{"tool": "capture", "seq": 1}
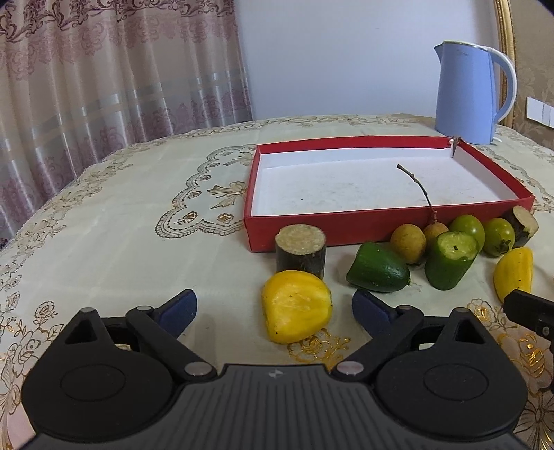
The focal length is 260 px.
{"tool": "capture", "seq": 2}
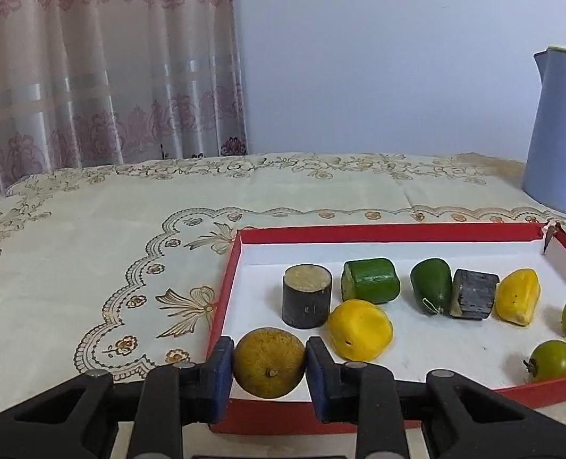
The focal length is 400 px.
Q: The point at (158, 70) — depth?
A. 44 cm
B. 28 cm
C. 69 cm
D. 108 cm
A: D.
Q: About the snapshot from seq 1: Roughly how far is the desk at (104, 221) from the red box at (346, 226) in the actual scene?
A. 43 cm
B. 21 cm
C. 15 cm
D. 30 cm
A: D.
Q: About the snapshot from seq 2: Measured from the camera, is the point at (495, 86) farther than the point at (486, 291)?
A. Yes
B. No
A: A.
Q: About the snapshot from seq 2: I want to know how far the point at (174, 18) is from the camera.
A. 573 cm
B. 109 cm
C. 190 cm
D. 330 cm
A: B.
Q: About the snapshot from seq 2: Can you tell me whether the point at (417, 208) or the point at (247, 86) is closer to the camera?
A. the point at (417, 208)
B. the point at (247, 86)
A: A.
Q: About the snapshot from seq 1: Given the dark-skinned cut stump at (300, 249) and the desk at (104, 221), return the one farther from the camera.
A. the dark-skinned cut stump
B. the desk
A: B.
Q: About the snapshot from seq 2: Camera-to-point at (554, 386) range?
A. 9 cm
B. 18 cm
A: B.
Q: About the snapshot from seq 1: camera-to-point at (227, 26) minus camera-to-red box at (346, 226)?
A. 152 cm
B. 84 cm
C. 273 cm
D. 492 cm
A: B.
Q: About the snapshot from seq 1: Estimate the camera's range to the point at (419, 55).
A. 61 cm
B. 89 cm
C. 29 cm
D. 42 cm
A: B.
